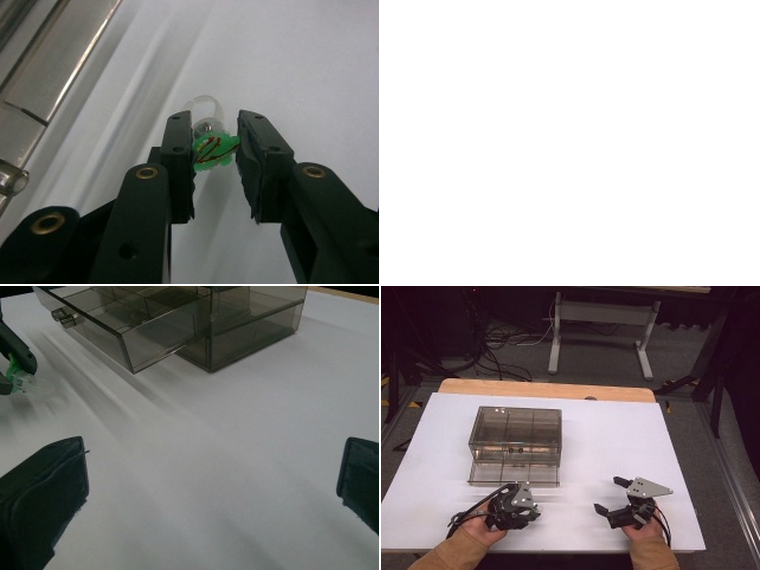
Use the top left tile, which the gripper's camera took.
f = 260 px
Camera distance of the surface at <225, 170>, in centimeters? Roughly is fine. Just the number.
13

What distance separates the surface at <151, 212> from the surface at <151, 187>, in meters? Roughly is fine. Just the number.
0.01

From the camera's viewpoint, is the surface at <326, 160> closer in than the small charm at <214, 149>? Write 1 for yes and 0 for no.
0

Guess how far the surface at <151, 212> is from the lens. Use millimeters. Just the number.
62

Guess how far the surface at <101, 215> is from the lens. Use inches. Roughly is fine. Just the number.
3

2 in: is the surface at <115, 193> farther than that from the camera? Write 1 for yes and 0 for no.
1

